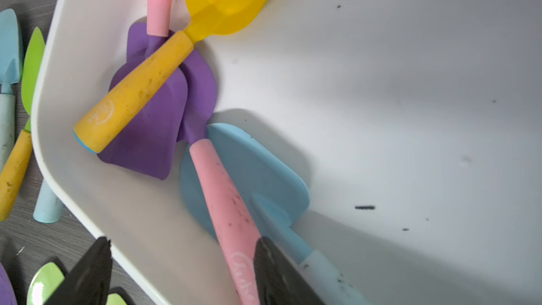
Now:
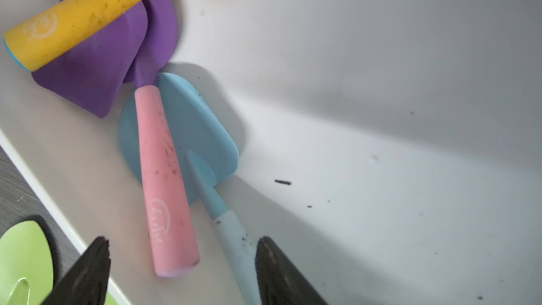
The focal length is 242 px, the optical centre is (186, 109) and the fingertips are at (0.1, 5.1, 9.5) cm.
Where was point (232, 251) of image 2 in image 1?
[332, 297]
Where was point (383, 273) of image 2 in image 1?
out of view
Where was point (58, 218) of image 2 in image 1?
[147, 288]
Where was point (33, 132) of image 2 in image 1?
[109, 207]
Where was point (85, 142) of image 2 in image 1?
[153, 207]
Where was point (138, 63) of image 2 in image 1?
[186, 122]
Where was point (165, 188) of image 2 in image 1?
[242, 238]
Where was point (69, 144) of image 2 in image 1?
[141, 212]
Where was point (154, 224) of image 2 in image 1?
[241, 280]
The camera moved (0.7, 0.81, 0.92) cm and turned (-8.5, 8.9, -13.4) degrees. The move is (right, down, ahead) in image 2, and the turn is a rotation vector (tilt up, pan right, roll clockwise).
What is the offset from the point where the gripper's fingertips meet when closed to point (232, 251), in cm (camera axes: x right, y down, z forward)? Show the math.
Match in image 1: (332, 297)
Lens distortion: small
With the camera's turn undone = (332, 297) rotated by (8.5, -8.9, 13.4) degrees = (239, 256)
Shift in x = 239 - 232 = 7 px, too small to triangulate
Depth by eye ~ 14.3 cm
Right of the camera ~ 2.7 cm
Down from the camera ~ 7.9 cm
Offset = (right, down, depth) - fingertips = (2.7, 7.9, 14.3) - (0.1, 5.1, 9.5) = (2.6, 2.8, 4.8) cm
If I closed now, would that point be between the fingertips? no
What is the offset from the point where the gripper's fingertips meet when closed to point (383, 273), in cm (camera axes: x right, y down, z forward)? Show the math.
Match in image 1: out of view, so can't triangulate
Depth by eye ~ 13.7 cm
Right of the camera ~ 11.2 cm
Down from the camera ~ 8.6 cm
Offset = (right, down, depth) - fingertips = (11.2, 8.6, 13.7) - (0.1, 5.1, 9.5) = (11.1, 3.5, 4.2) cm
If I closed now, would that point be between the fingertips? no
